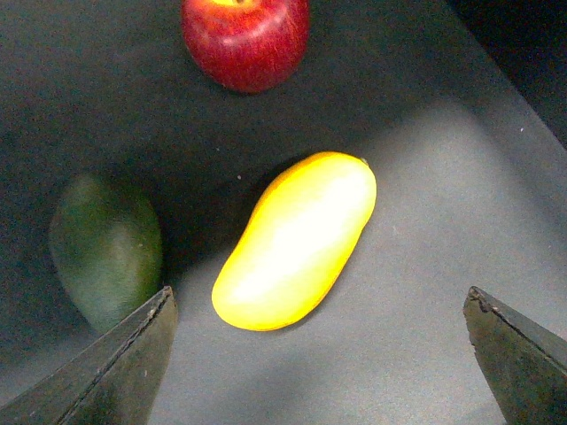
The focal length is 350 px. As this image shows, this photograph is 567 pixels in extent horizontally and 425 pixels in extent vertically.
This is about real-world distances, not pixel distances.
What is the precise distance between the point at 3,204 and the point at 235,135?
17.0 centimetres

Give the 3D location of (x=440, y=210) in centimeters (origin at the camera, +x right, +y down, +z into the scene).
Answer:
(10.3, -0.4, 23.1)

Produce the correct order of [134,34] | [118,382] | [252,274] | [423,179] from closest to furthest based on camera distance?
[118,382]
[252,274]
[423,179]
[134,34]

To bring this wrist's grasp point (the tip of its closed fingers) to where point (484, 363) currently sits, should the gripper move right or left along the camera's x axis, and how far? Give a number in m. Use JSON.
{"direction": "right", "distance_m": 0.044}

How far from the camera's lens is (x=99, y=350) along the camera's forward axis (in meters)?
0.071

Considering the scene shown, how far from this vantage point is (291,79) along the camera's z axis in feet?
0.840

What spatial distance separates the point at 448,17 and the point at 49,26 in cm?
31.0

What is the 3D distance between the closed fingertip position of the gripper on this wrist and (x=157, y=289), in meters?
0.129

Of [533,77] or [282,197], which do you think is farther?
[533,77]

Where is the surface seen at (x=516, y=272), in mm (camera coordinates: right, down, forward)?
(147, 35, 221)

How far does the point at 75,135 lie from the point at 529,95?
12.67 inches

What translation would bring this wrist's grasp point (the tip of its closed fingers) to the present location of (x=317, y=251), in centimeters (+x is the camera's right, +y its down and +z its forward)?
(0.9, -0.5, 8.1)

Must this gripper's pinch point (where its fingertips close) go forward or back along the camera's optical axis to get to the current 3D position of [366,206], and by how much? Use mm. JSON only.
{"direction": "forward", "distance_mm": 95}

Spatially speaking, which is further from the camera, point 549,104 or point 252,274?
point 549,104

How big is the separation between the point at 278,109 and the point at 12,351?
23.6 cm

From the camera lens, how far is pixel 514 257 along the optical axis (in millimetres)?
223

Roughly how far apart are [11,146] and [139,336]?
0.258 metres

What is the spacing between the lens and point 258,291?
7.07 inches

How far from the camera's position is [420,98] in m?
0.249

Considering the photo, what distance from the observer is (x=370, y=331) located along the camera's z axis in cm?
21.6

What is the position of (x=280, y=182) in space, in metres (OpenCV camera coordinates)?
(-0.002, -0.019, 0.199)

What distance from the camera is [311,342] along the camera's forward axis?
216 millimetres

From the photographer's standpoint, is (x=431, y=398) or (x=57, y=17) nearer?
(x=431, y=398)

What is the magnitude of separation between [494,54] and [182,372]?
0.990 feet

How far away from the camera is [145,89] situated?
260 millimetres

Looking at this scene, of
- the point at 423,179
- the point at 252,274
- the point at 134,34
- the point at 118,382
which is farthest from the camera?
the point at 134,34

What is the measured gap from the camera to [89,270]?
18.1cm
